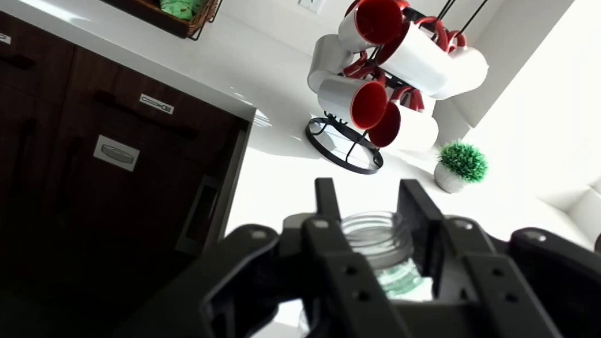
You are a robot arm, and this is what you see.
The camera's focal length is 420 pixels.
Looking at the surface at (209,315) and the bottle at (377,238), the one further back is the bottle at (377,238).
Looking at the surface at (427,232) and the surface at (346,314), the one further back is the surface at (427,232).
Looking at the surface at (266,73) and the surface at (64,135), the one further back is the surface at (266,73).
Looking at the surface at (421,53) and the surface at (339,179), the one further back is the surface at (339,179).
